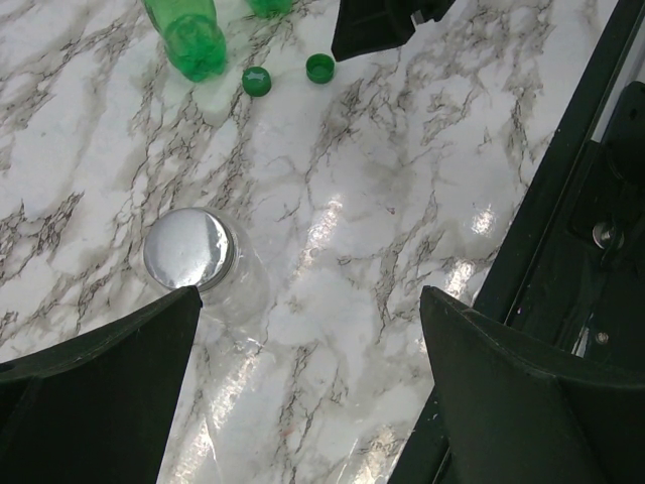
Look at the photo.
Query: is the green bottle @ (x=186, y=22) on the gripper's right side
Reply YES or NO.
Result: NO.
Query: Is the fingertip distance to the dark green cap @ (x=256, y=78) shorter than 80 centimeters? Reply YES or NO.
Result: YES.
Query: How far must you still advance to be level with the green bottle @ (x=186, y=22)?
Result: 29.3 centimeters.
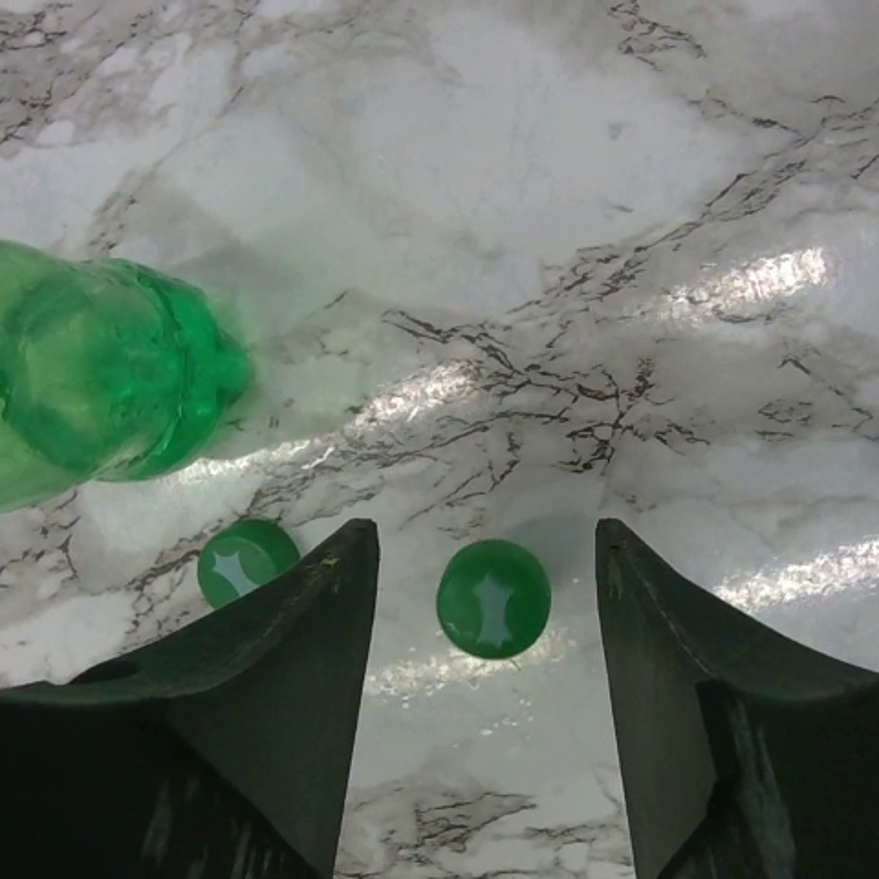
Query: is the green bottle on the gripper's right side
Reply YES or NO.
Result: NO.
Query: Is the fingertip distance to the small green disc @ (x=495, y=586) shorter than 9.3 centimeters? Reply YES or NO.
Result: YES.
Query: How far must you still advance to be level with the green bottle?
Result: 2.4 centimeters.
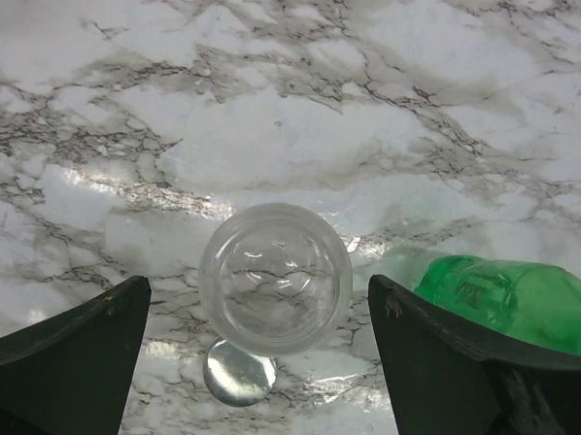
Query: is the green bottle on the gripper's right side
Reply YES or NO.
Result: YES.
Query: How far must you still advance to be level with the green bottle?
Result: 0.5 centimeters.
